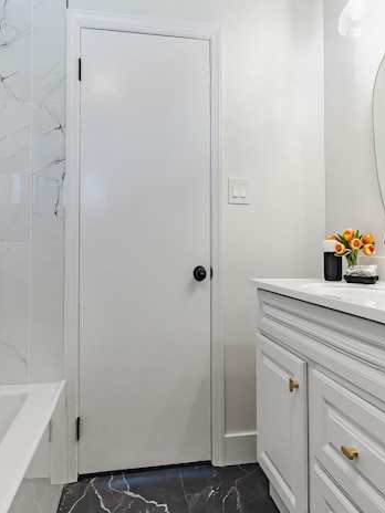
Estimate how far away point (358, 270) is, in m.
1.323
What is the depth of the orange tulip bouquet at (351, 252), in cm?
139.8
